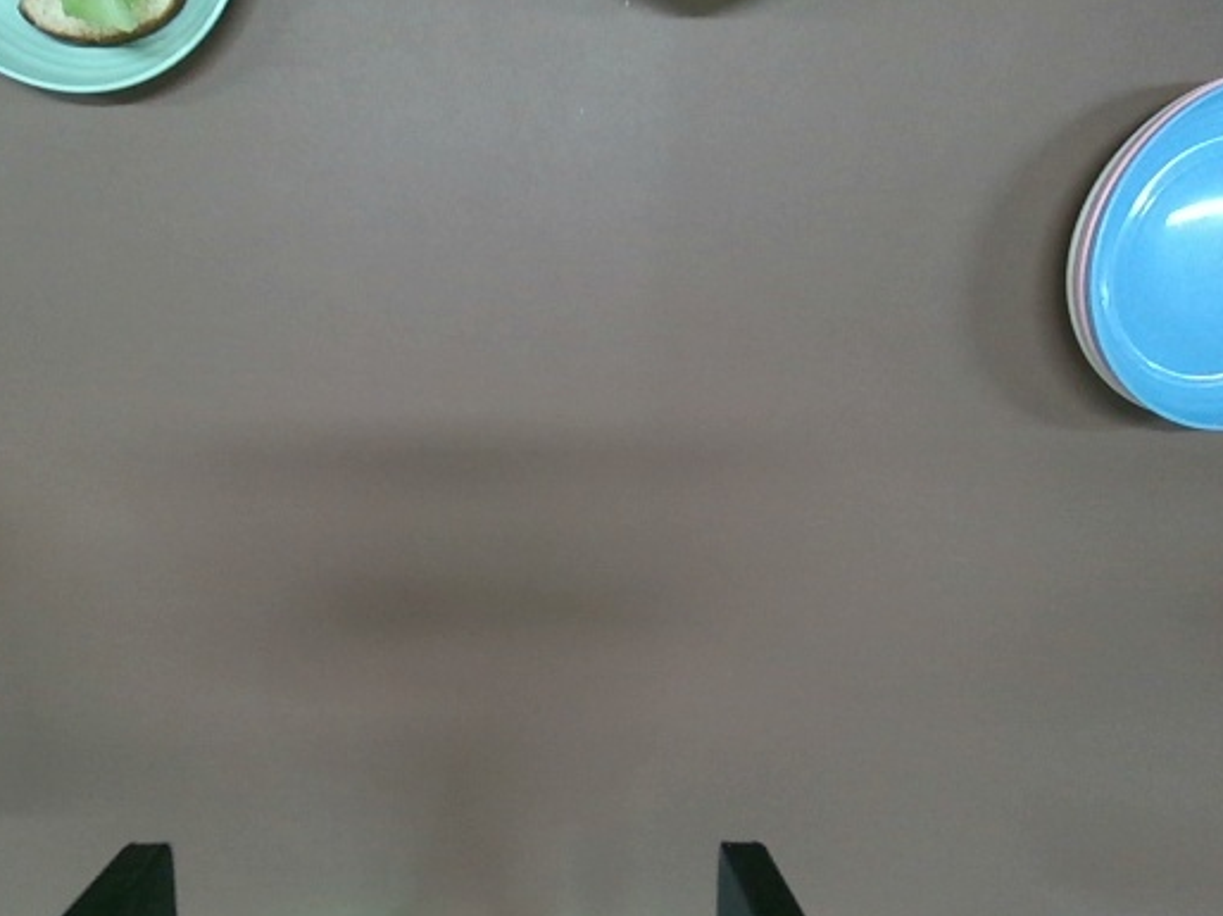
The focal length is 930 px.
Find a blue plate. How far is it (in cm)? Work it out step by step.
Position in the image: (1174, 279)
Edges: (1174, 113), (1174, 419)
Apparent span = 419 - 113 = 306 px
Physical span ≈ 17.8 cm
Depth = focal length · physical span / apparent span = 930 · 17.8 / 306 = 54.1 cm
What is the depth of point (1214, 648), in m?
0.633
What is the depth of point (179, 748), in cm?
65.3
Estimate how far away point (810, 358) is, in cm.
57.3
